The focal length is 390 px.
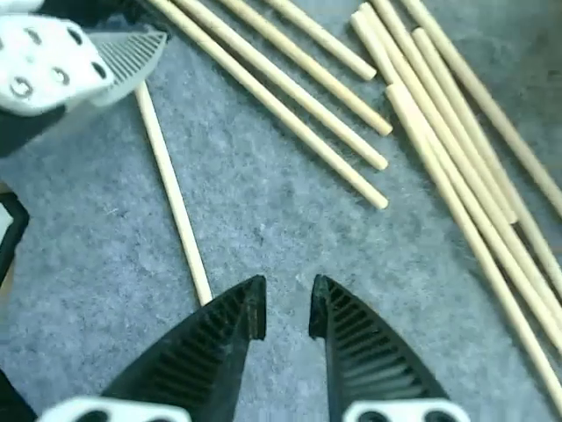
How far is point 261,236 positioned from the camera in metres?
0.179

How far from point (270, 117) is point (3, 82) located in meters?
0.106

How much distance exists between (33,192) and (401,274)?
168 millimetres

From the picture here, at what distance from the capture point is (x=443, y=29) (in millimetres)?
182

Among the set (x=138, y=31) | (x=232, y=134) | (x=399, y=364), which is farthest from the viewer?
(x=232, y=134)

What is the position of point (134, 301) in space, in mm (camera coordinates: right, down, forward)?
(-70, 40, 179)

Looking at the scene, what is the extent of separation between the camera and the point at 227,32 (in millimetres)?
173

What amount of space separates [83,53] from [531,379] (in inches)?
8.78

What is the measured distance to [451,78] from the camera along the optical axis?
178mm

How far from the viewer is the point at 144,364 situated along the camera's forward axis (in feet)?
0.285

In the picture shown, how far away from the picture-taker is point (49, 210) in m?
0.175

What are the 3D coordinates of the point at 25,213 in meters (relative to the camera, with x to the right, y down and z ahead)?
(-0.116, 0.001, 0.174)

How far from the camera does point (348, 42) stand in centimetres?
18.0

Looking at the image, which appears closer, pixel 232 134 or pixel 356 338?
pixel 356 338

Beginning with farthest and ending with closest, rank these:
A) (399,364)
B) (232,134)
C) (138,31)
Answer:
(232,134)
(138,31)
(399,364)

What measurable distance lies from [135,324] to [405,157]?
0.471ft

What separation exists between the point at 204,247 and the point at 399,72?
117mm

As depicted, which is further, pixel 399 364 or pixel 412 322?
pixel 412 322

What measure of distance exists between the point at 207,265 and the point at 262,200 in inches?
1.53

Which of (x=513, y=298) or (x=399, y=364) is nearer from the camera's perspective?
(x=399, y=364)

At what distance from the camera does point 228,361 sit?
0.091 m

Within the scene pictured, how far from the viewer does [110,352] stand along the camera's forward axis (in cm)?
17.8

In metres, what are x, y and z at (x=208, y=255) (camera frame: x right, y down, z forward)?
(-0.037, 0.020, 0.179)
